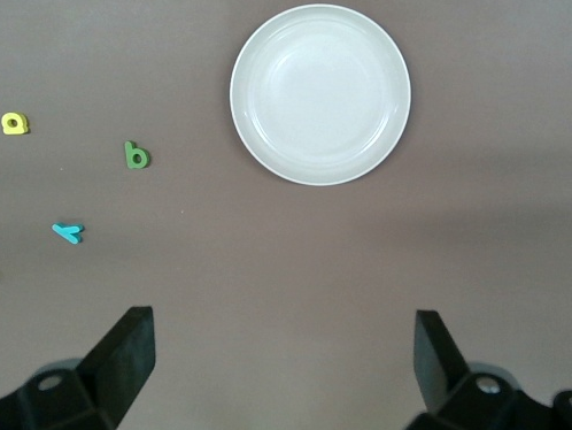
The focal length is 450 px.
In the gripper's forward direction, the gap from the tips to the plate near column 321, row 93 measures 35.5 centimetres.
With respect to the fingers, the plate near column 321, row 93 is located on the right.
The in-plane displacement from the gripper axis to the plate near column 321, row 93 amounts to 1.8 centimetres to the right and 9.2 centimetres up.
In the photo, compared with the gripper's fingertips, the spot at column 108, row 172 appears higher.
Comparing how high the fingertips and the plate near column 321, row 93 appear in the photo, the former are lower.
